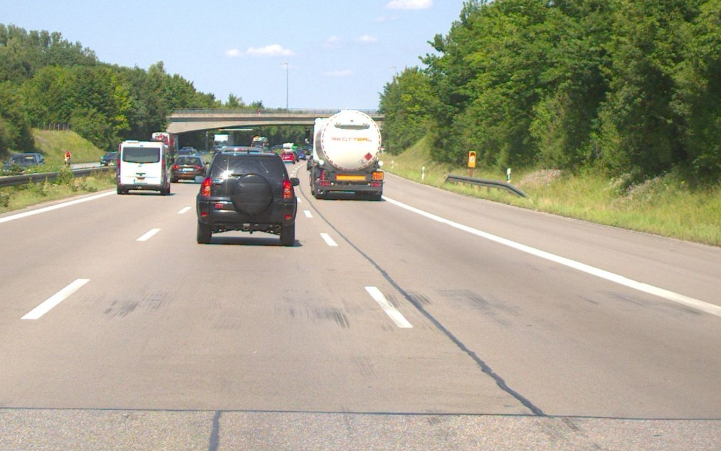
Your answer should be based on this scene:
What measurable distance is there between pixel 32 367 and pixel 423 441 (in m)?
4.21

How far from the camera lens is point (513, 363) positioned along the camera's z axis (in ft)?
49.8

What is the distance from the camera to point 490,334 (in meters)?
17.8

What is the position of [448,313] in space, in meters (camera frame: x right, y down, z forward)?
(0.87, 0.85, 19.87)

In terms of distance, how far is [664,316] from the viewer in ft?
66.4

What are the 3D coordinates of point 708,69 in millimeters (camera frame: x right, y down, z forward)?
(10574, -4715, 61528)

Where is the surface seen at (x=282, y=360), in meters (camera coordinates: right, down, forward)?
(-0.57, 0.99, 14.90)

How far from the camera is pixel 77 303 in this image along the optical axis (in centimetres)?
1990

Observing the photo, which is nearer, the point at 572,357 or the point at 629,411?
the point at 629,411

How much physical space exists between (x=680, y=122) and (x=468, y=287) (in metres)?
46.3

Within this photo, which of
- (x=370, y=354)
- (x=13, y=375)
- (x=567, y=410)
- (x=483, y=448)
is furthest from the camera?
(x=370, y=354)

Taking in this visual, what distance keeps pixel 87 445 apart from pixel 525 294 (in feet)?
42.8

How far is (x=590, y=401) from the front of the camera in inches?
500

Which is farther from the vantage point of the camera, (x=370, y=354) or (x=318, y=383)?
(x=370, y=354)

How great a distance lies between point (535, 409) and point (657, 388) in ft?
5.63

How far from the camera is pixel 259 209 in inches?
1333

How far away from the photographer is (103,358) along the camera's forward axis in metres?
14.6

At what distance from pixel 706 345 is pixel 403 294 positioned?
581 centimetres

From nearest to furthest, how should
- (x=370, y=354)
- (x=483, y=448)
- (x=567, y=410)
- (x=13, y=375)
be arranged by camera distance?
1. (x=483, y=448)
2. (x=567, y=410)
3. (x=13, y=375)
4. (x=370, y=354)

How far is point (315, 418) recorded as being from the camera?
11.5m

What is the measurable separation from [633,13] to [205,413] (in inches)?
2624

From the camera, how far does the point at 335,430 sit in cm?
1092
